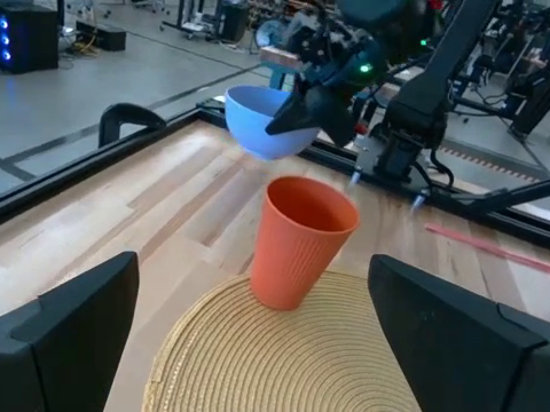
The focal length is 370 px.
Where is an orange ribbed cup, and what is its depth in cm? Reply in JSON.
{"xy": [284, 262], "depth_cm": 32.0}
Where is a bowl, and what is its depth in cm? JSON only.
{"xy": [243, 110], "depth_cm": 48.5}
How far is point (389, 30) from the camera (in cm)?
33.6
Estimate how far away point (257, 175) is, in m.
0.599
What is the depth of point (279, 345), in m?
0.328
